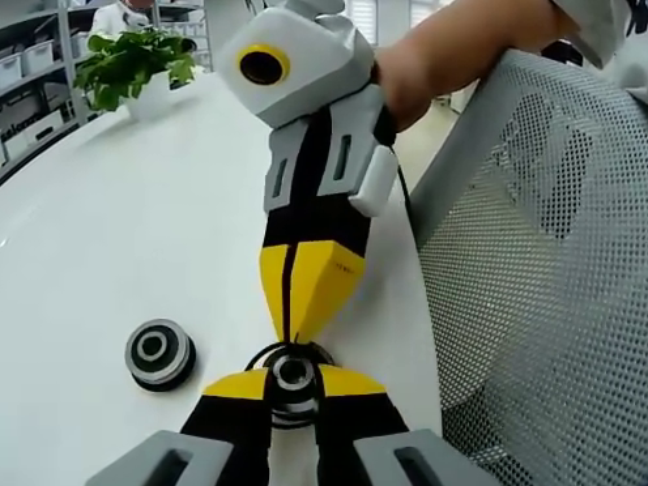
I'm trying to figure out if the metal wheel located at (294, 379) or the spot at (359, 285) is closer to the camera. Which?

the metal wheel located at (294, 379)

How far back from the lens is the spot at (246, 42)?

approximately 0.106 m

How much farther from the viewer is the spot at (489, 281) than the spot at (146, 396)?

approximately 0.054 m

checking depth order, the spot at (184, 308) or the spot at (205, 16) nearer the camera?

the spot at (184, 308)

If I'm looking through this camera, how far away is the spot at (470, 80)?

approximately 0.191 m

Tell me the distance between the metal wheel located at (294, 379) and the spot at (205, 16).

approximately 5.020 m

